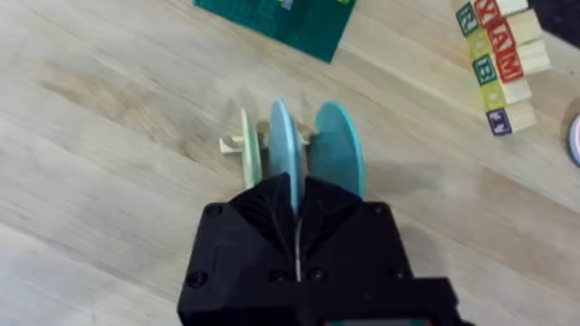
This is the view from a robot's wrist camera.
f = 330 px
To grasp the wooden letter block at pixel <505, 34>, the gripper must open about 2.8 cm.
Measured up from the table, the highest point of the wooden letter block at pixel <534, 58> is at 5.9 cm.
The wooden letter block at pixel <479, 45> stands 2.8 cm high.
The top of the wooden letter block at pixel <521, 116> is 3.0 cm above the table.
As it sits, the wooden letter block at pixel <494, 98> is 2.7 cm tall.
